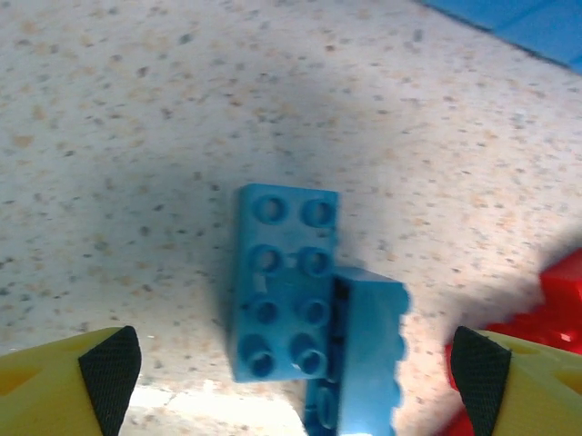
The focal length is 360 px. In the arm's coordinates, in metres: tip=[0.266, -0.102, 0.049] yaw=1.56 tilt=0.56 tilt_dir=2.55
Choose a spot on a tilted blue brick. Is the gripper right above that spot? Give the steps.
Tilted blue brick: at (364, 350)
Where the gripper would land: (276, 325)
Gap right in the picture ≈ 0.025 m
Gap up in the picture ≈ -0.008 m
Picture right, in the arm's axes = (cos(yaw), sin(yaw)) = (cos(1.56), sin(1.56)) = (0.011, 1.000)
Picture up, in the arm's axes = (-sin(yaw), cos(yaw)) = (-1.000, 0.011)
Move = gap right · picture right + gap up · picture up = 0.025 · (0.011, 1.000) + (-0.008) · (-1.000, 0.011) = (0.008, 0.025) m
Target = tip + move = (0.266, -0.102) + (0.008, 0.025) = (0.274, -0.077) m
Distance to move = √(0.008² + 0.025²) = 0.026 m
Lined up (within 0.02 m)? 0.026 ≥ 0.02, so no
